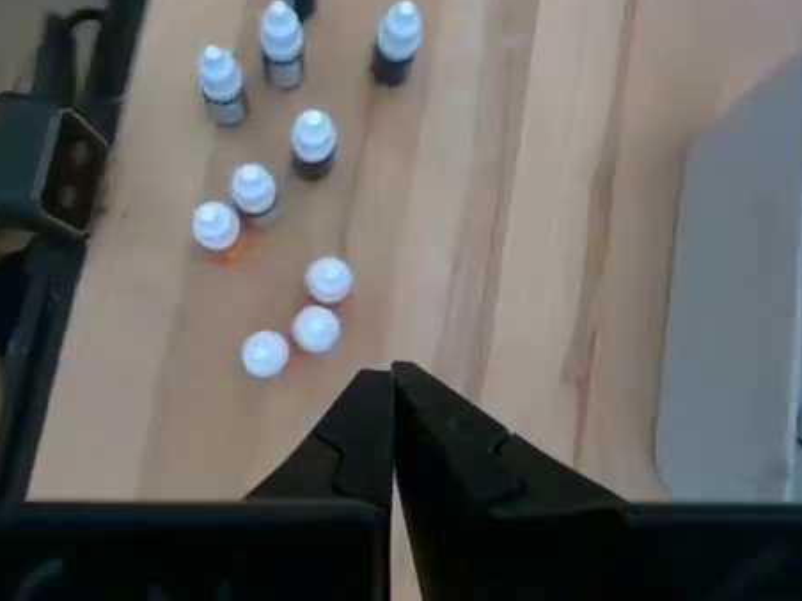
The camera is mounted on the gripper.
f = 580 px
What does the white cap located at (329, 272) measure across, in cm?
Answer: From the image, the width of the white cap located at (329, 272) is estimated at 1.8 cm.
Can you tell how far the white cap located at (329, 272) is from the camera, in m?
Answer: In this image, the depth of the white cap located at (329, 272) is roughly 0.214 m.
